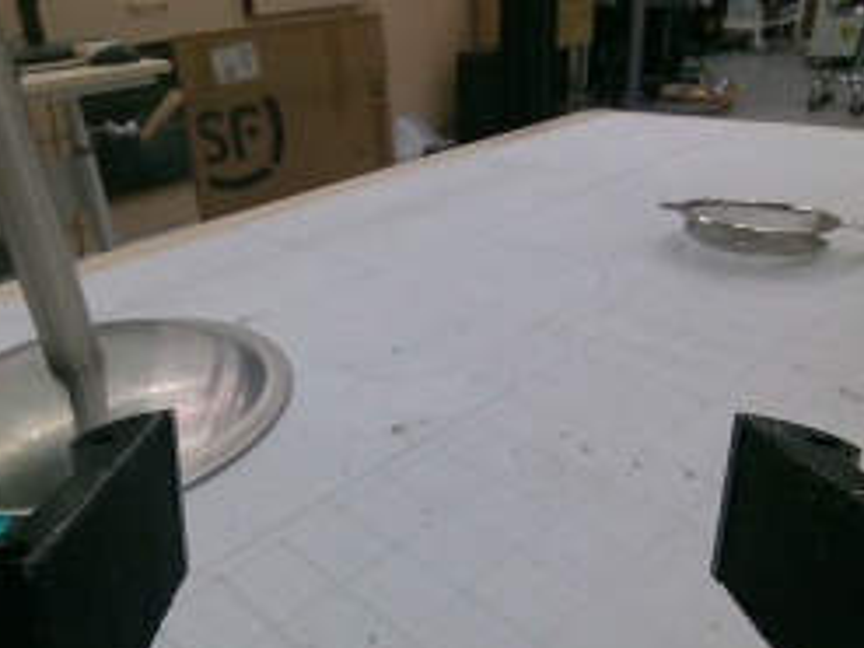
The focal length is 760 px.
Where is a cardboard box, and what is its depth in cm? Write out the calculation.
Position in the image: (288, 117)
Edge pixels: (189, 128), (387, 99)
Size in the image = sqrt((387 - 189)^2 + (128 - 99)^2) = 200 px
Actual size ≈ 49.9 cm
Depth = focal length * actual size / size in the image = 760 * 49.9 / 200 = 189.6 cm
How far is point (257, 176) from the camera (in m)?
1.930
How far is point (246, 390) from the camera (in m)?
0.275
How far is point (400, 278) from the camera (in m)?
0.367
